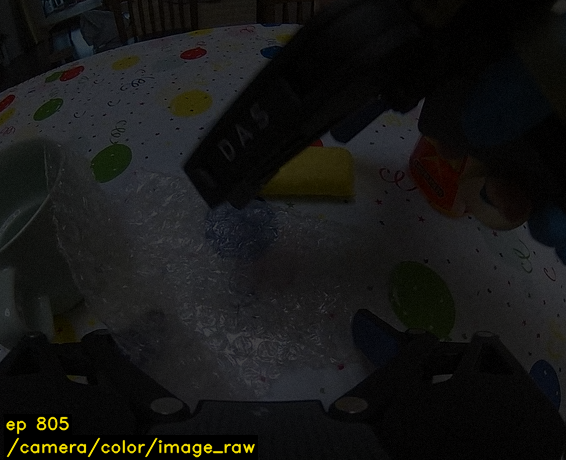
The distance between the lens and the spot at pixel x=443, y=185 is 19.5 centimetres.
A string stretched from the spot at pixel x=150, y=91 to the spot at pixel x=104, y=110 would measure 5.2 centimetres.
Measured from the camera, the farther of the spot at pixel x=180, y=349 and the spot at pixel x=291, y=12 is the spot at pixel x=291, y=12.
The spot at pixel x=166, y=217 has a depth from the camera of 18.8 centimetres.
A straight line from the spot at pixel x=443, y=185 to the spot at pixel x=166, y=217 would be 18.5 centimetres long.
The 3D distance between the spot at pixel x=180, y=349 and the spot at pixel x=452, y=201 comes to 19.3 centimetres.
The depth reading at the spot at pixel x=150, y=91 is 28.8 centimetres.
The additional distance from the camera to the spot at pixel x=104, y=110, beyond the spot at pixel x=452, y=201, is 7.3 centimetres.
